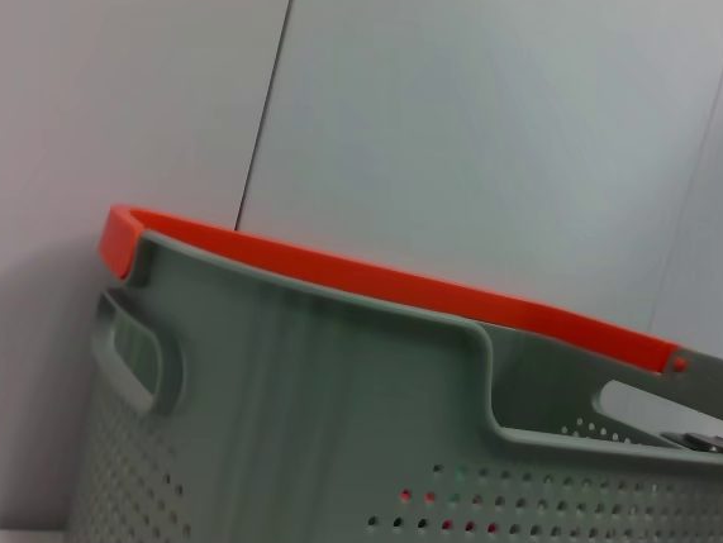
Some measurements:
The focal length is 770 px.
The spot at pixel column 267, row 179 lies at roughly 502 millimeters from the camera.
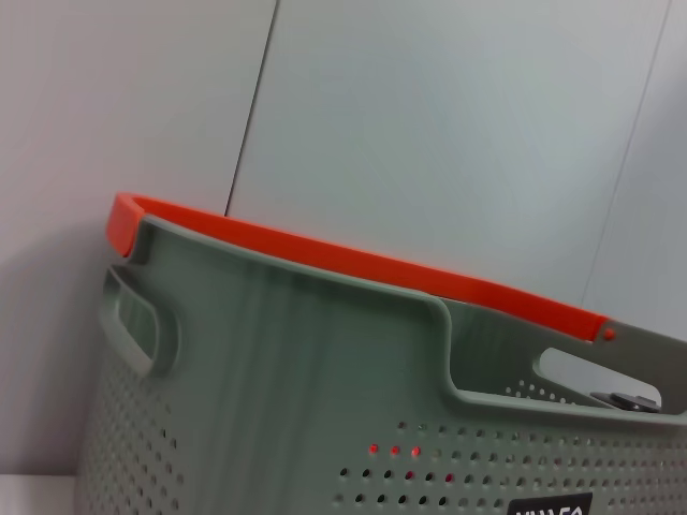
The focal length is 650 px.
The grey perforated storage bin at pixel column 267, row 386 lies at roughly 238 millimeters from the camera.
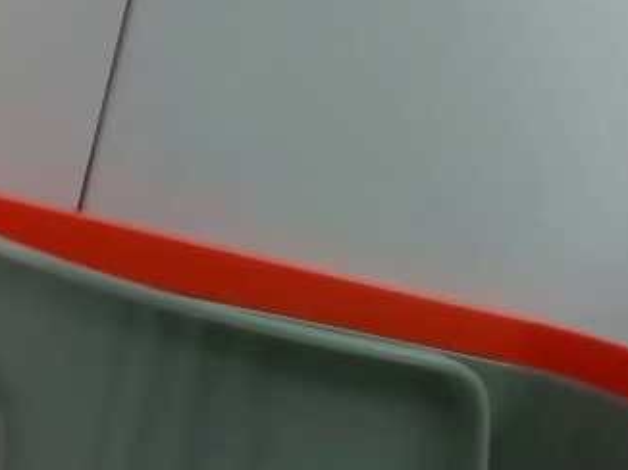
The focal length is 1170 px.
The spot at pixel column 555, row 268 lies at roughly 619 millimeters from the camera.
